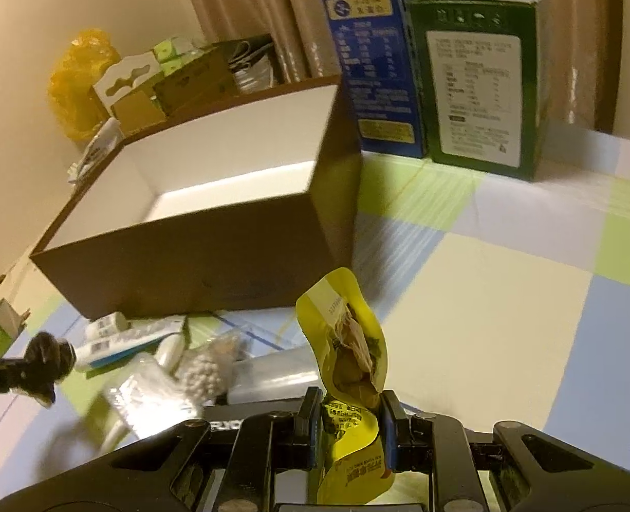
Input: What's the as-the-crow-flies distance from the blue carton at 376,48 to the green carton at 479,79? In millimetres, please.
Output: About 118mm
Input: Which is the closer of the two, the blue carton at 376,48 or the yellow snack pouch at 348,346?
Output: The yellow snack pouch
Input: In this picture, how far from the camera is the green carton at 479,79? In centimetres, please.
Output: About 32.9cm
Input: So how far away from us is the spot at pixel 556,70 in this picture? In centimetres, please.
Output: About 98.3cm
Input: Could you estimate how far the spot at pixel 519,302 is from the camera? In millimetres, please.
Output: About 276mm
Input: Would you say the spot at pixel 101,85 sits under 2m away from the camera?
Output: Yes
